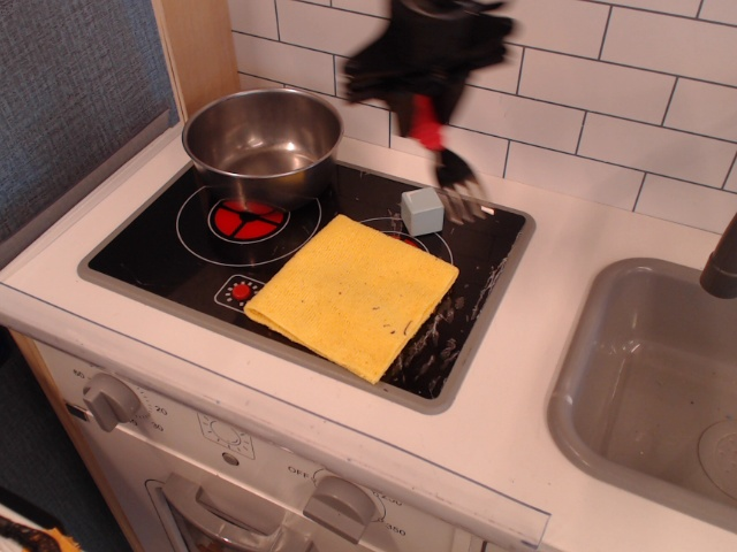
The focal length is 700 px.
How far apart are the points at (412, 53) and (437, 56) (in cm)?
1.3
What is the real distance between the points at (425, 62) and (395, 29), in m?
0.029
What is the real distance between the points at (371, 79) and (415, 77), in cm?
2.5
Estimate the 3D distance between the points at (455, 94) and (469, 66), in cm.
1.9
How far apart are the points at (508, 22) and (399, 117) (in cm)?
8.1
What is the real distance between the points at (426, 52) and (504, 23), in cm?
5.8
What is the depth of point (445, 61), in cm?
38.5
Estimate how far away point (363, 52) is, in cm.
38.5
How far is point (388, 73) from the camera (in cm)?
38.1
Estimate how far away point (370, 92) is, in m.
0.399
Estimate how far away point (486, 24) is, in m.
0.395
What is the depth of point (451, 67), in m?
0.406
